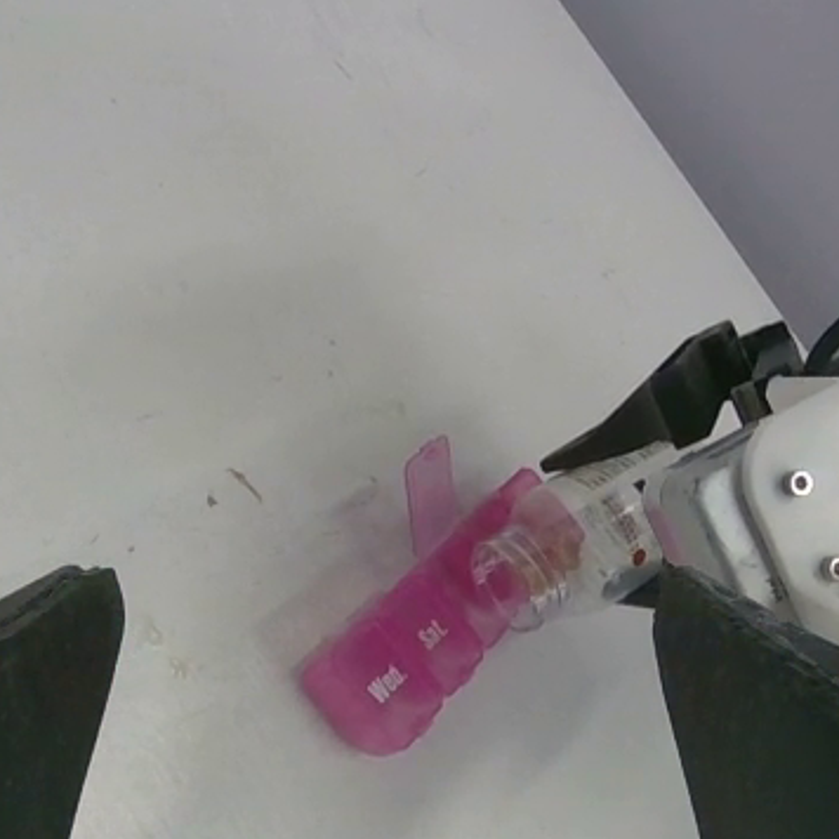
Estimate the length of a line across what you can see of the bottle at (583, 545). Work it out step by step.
Actual size ≈ 4.8 cm
Endpoints: (561, 477), (602, 605)
Size in pixels = √((602 - 561)² + (605 - 477)²) = 134 px
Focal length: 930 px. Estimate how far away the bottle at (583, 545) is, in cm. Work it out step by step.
Depth = focal length × actual size / size in pixels = 930 × 4.8 / 134 = 33.3 cm
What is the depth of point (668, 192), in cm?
63.7
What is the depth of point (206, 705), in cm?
28.1
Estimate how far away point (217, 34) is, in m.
0.433
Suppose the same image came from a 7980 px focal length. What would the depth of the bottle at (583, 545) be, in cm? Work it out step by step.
Depth = focal length × actual size / size in pixels = 7980 × 4.8 / 134 = 285.9 cm
